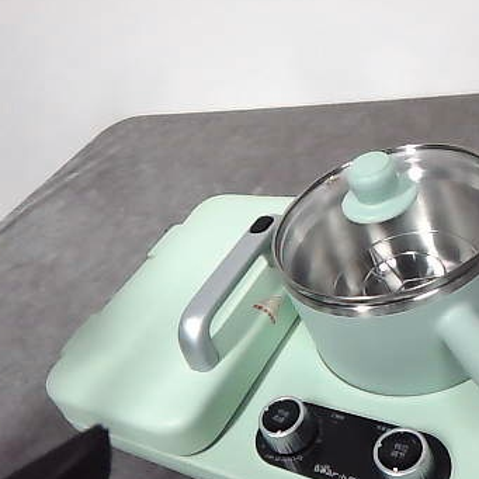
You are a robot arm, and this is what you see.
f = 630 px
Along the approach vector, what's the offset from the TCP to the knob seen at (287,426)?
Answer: 0.245 metres
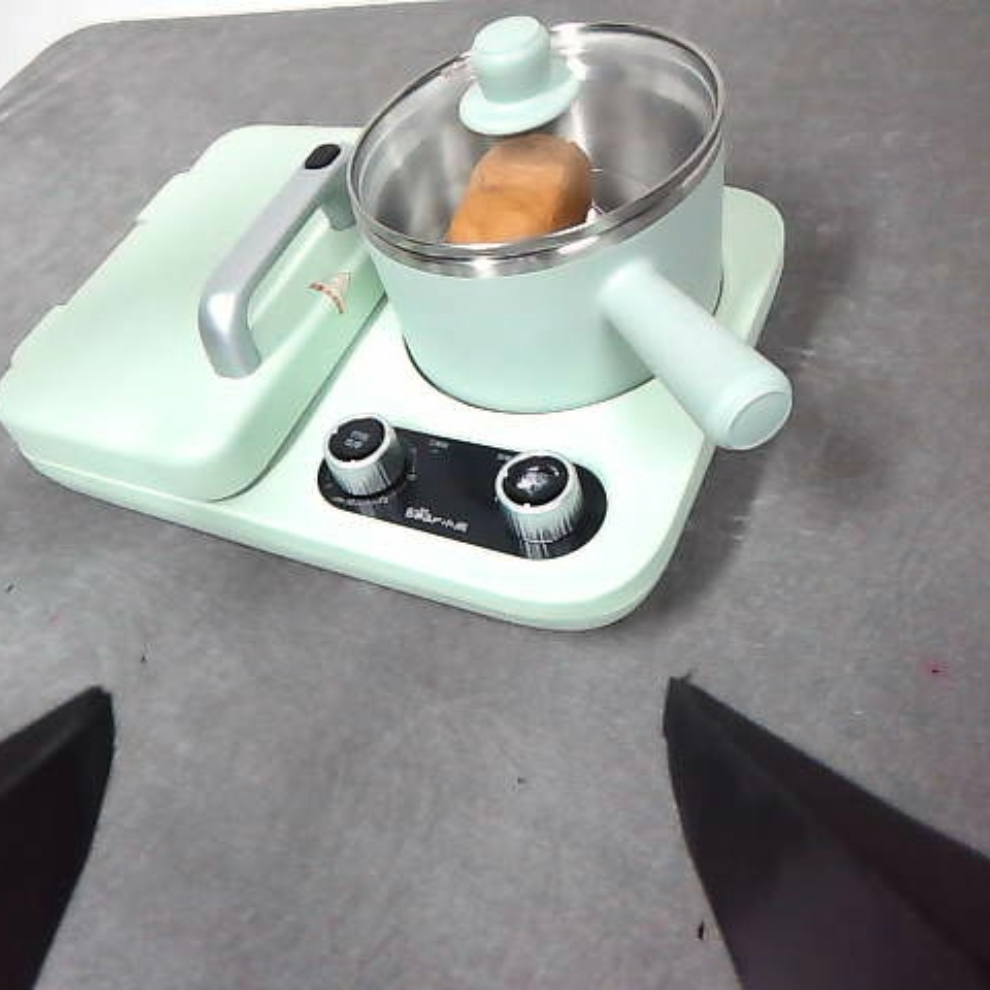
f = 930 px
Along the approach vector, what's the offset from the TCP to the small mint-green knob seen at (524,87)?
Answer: 0.285 metres
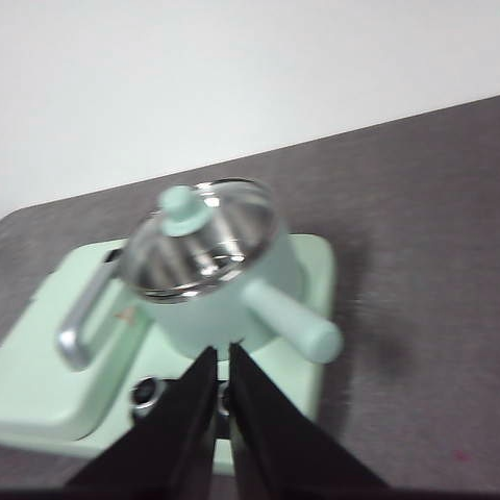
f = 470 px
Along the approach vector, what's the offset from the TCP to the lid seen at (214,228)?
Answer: 0.300 metres
